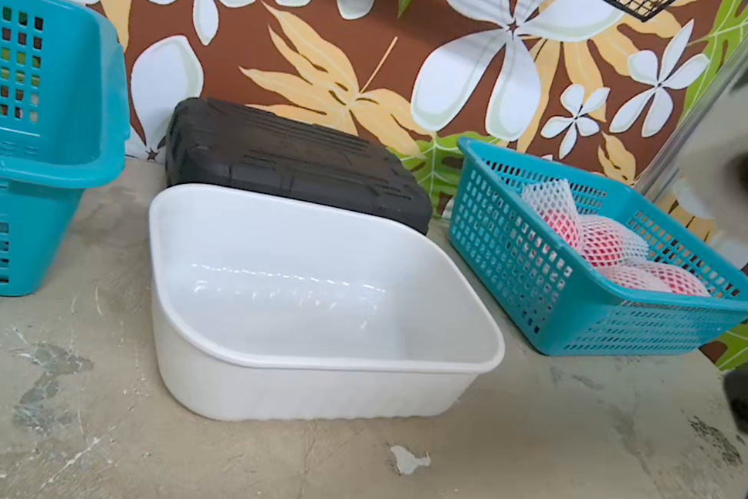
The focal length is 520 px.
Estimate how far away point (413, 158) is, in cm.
64.7
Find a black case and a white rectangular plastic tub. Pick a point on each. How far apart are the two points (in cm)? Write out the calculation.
Black case: at (233, 147), depth ≈ 42.7 cm
White rectangular plastic tub: at (321, 314), depth ≈ 42.1 cm
Gap in the image plane ≈ 14.8 cm
Depth gap = 42.7 - 42.1 = 0.6 cm
Straight-line distance = √(gap in the image plane² + depth gap²) = √(14.8² + 0.6²) = 14.8 cm
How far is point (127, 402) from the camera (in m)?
0.295
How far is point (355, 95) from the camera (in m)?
0.569
